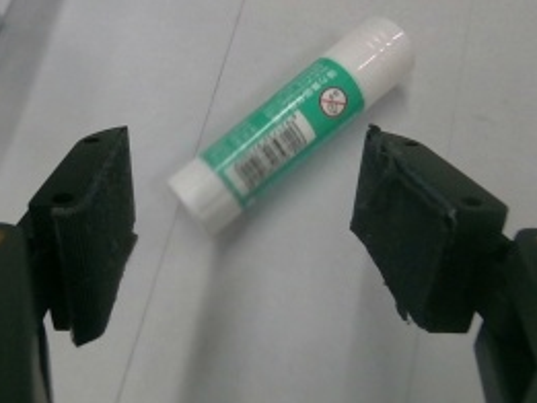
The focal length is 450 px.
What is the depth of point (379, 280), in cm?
15.4
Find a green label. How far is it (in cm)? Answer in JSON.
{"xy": [313, 105], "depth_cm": 14.8}
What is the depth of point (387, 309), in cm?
15.2
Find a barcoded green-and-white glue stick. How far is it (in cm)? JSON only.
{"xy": [217, 186], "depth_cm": 14.4}
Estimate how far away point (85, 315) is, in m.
0.076
